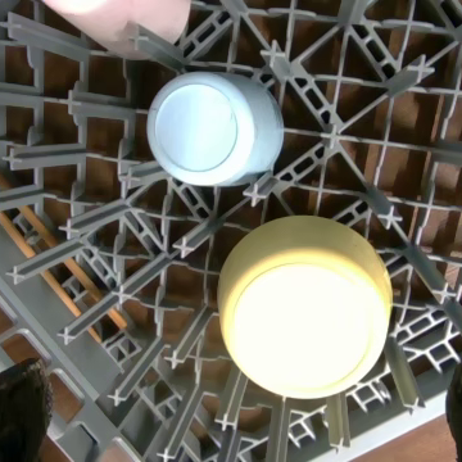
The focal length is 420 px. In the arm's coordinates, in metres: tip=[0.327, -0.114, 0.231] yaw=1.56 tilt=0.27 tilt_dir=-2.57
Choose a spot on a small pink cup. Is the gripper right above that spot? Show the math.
Small pink cup: at (105, 18)
Spot straight below the gripper: (288, 232)
Offset right in the image ≈ -0.099 m
Offset up in the image ≈ 0.119 m
Image right, in the arm's axes = (cos(yaw), sin(yaw)) = (cos(1.56), sin(1.56)) = (0.011, 1.000)
Image up, in the arm's axes = (-sin(yaw), cos(yaw)) = (-1.000, 0.011)
Move = offset right × image right + offset up × image up = -0.099 × (0.011, 1.000) + 0.119 × (-1.000, 0.011) = (-0.120, -0.098) m
New position = tip + move = (0.327, -0.114) + (-0.120, -0.098) = (0.207, -0.212) m
Length of the move = √((-0.120)² + (-0.098)²) = 0.155 m
Lined up (within 0.02 m)? 0.155 ≥ 0.02, so no
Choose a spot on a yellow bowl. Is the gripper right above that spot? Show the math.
Yellow bowl: at (306, 293)
Spot straight below the gripper: (288, 232)
Offset right in the image ≈ 0.011 m
Offset up in the image ≈ -0.031 m
Image right, in the arm's axes = (cos(yaw), sin(yaw)) = (cos(1.56), sin(1.56)) = (0.011, 1.000)
Image up, in the arm's axes = (-sin(yaw), cos(yaw)) = (-1.000, 0.011)
Move = offset right × image right + offset up × image up = 0.011 × (0.011, 1.000) + (-0.031) × (-1.000, 0.011) = (0.031, 0.011) m
New position = tip + move = (0.327, -0.114) + (0.031, 0.011) = (0.358, -0.103) m
Length of the move = √(0.031² + 0.011²) = 0.033 m
Lined up (within 0.02 m)? 0.033 ≥ 0.02, so no
